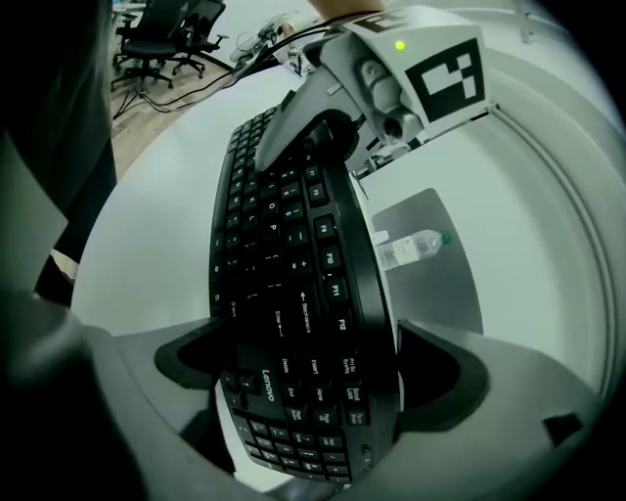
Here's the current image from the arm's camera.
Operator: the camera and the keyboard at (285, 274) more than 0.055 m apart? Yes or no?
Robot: yes
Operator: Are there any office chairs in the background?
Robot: Yes, there are dark office chairs at the top left.
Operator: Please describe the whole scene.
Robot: A gripper holds a black keyboard over a white table, and another gripper with a black-and-white marker on it is at the keyboard's far end. A clear bottle with a green cap lies on a grey surface to the right. Dark office chairs stand on a wooden-looking floor in the background.
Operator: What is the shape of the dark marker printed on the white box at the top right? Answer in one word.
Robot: Square
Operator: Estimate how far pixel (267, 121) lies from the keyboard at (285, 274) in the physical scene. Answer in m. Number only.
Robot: 0.189
